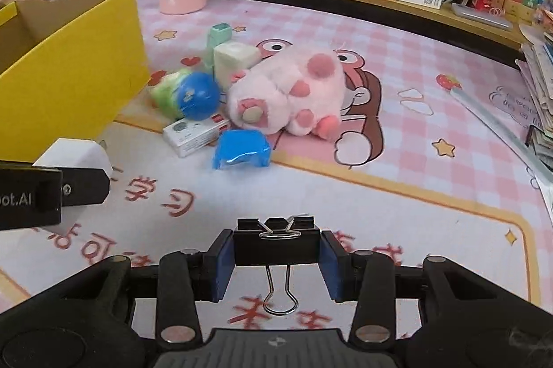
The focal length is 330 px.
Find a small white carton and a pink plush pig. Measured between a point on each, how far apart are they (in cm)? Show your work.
Small white carton: at (194, 134), depth ≈ 28.4 cm
Pink plush pig: at (287, 92), depth ≈ 27.0 cm
Difference across the image ≈ 8.7 cm
Depth difference = 28.4 − 27.0 = 1.4 cm
Distance = √(difference across the image² + depth difference²) = √(8.7² + 1.4²) = 8.8 cm
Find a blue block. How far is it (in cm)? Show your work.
Pixel: (240, 151)
Edges: (215, 149), (270, 147)
Apparent size = √((270 − 215)² + (149 − 147)²) = 55 px
Real size ≈ 4.5 cm
Depth = focal length × real size ÷ apparent size = 330 × 4.5 ÷ 55 = 27.0 cm
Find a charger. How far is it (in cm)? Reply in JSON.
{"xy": [74, 151], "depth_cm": 15.9}
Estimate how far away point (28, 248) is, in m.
0.21
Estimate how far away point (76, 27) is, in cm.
23.1
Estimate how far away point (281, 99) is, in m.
0.27
